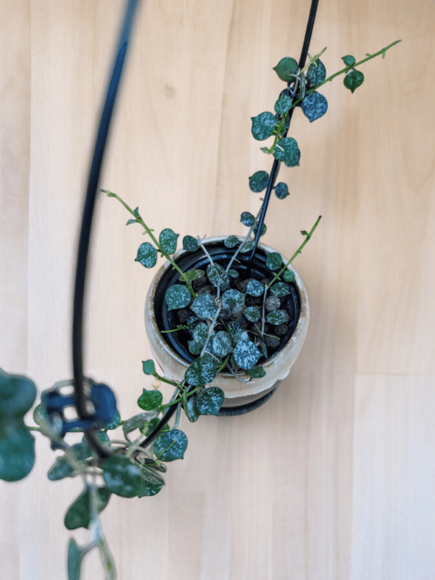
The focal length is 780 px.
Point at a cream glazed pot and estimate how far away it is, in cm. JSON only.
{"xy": [225, 380], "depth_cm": 47.7}
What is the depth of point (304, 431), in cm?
60.7
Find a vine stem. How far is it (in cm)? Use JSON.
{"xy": [154, 240], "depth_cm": 46.7}
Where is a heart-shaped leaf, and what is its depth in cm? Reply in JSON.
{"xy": [122, 476], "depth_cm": 32.9}
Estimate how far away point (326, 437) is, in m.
0.607
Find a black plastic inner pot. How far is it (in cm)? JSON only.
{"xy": [202, 264], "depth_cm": 51.5}
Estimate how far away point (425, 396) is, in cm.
61.2
